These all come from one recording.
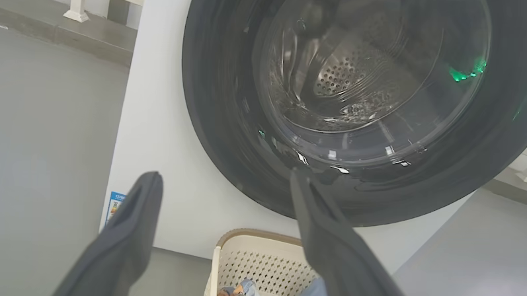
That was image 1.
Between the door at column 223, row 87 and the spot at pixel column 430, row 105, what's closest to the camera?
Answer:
The door at column 223, row 87, it seems.
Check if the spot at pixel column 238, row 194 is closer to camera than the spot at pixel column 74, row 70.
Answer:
Yes.
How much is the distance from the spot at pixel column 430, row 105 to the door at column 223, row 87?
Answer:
Looks like 0.316 m.
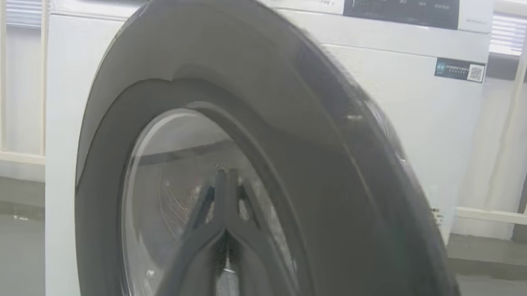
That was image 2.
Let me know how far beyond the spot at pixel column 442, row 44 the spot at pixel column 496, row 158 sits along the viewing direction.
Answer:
It's 1.038 m deeper.
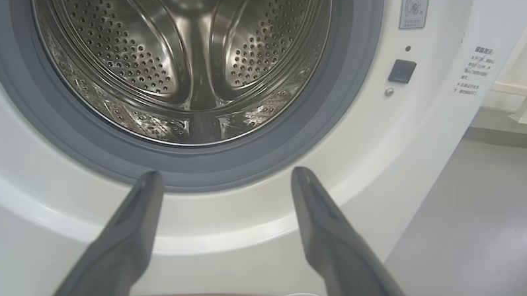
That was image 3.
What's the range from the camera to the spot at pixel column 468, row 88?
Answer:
That's 0.335 m.
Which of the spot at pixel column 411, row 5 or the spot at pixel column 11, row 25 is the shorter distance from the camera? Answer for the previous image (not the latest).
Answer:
The spot at pixel column 411, row 5, it seems.
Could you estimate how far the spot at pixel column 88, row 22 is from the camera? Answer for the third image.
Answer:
The depth is 0.553 m.
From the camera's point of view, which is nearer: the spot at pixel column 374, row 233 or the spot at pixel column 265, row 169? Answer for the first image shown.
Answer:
The spot at pixel column 265, row 169 is closest.
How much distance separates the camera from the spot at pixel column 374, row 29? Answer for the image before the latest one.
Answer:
Its depth is about 0.425 m.
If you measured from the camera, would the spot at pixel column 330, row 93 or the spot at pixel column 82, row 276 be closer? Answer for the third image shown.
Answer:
the spot at pixel column 82, row 276
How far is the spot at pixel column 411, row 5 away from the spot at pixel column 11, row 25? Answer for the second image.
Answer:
The distance is about 1.522 m.
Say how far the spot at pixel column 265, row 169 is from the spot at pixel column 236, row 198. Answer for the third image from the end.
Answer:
I'd say 0.101 m.
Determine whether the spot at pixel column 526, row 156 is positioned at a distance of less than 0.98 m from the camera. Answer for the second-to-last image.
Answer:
No.
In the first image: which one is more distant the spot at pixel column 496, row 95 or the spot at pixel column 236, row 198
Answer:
Probably the spot at pixel column 236, row 198.
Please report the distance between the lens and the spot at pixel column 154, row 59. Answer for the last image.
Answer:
Somewhere near 0.592 m.
